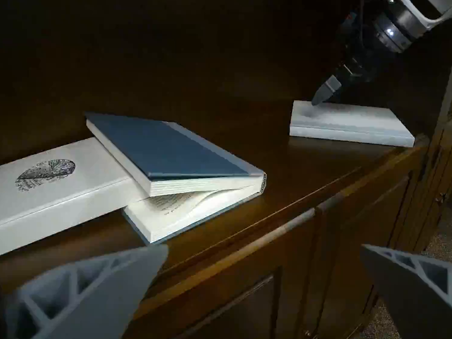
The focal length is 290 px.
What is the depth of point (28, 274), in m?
0.243
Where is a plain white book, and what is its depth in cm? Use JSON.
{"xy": [12, 205], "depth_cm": 27.4}
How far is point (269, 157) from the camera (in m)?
0.481
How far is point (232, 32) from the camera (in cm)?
53.9
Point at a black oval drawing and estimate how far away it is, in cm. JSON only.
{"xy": [52, 169], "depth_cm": 33.6}
